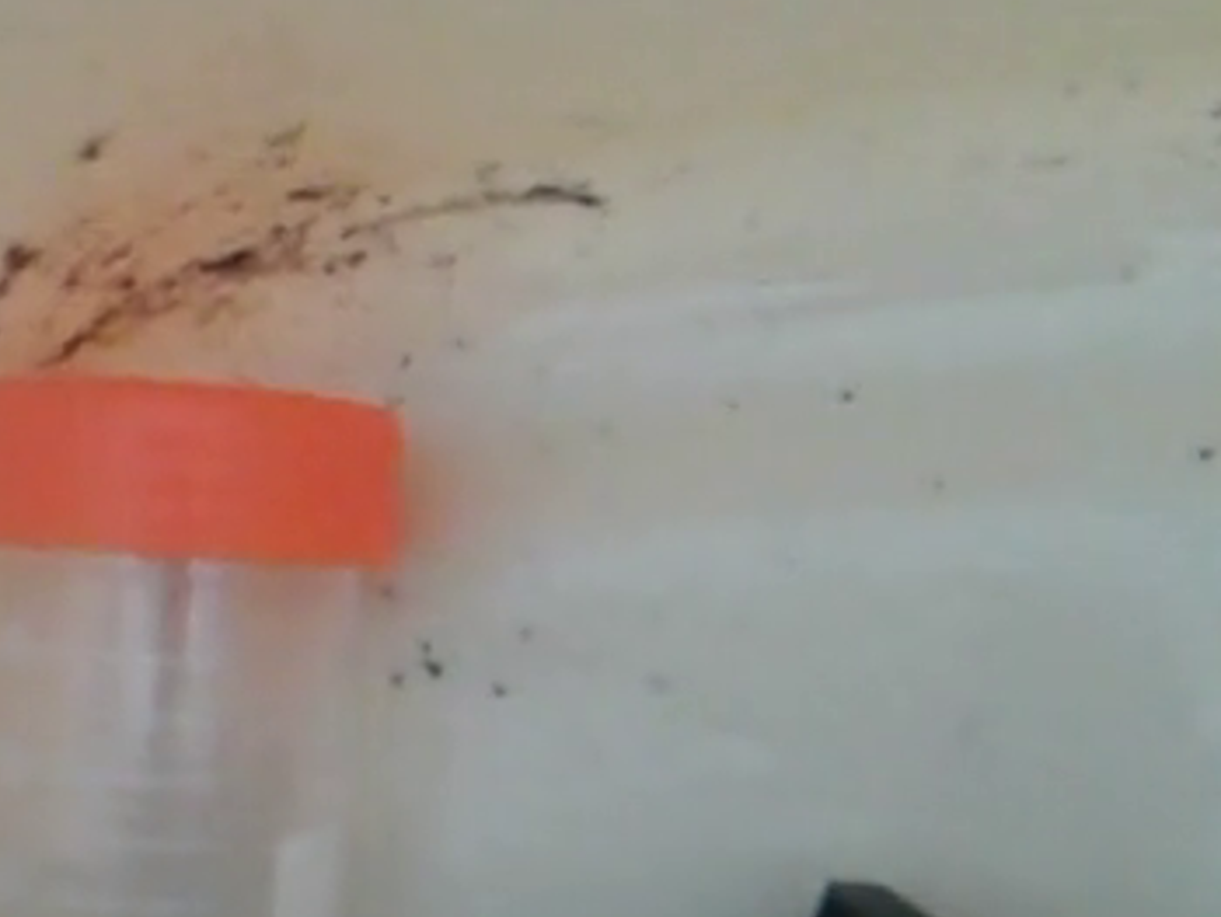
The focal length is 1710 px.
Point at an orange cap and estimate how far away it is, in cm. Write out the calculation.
Position in the image: (165, 468)
Edges: (174, 557), (186, 380)
Size in the image = √((186 − 174)² + (557 − 380)²) = 177 px
Actual size ≈ 1.2 cm
Distance from the camera = focal length × actual size ÷ size in the image = 1710 × 1.2 ÷ 177 = 11.6 cm
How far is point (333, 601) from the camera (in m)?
0.136
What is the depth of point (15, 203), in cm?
11.9
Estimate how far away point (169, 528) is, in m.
0.121
